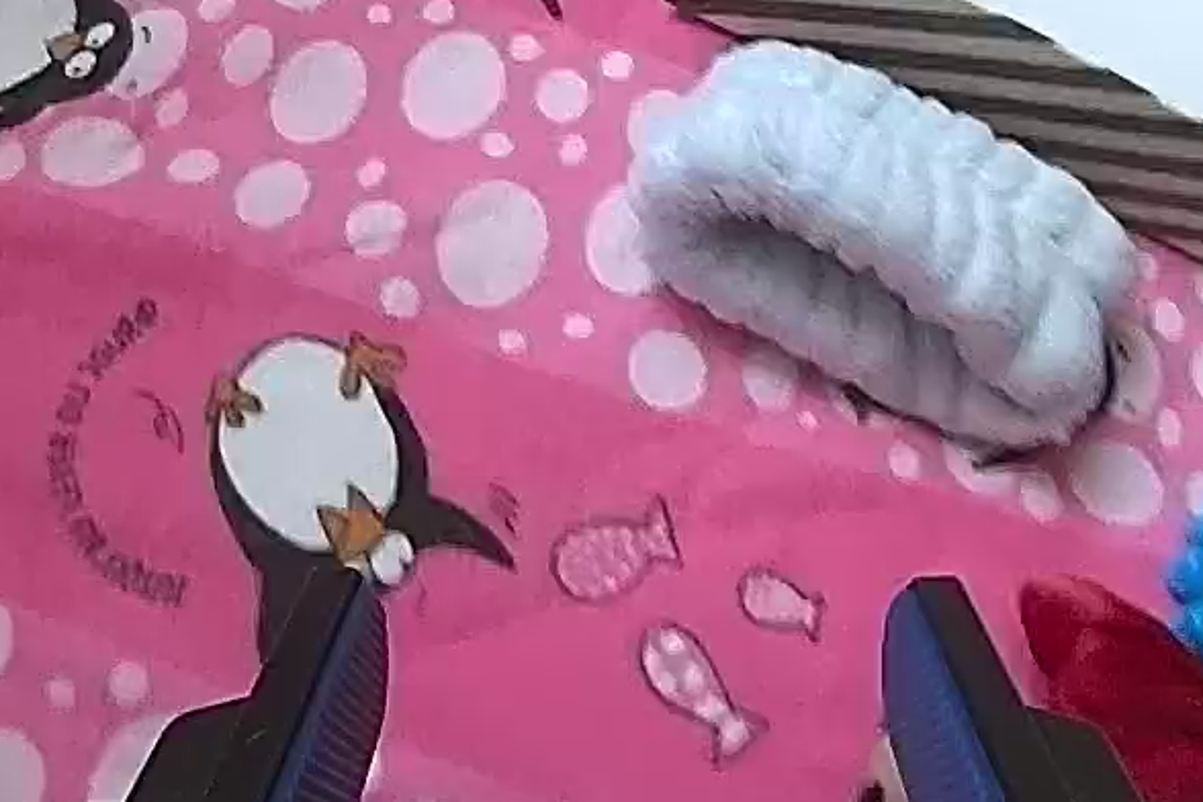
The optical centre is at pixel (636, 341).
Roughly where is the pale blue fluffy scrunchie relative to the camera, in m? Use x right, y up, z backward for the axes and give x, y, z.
(0.029, 0.016, -0.186)
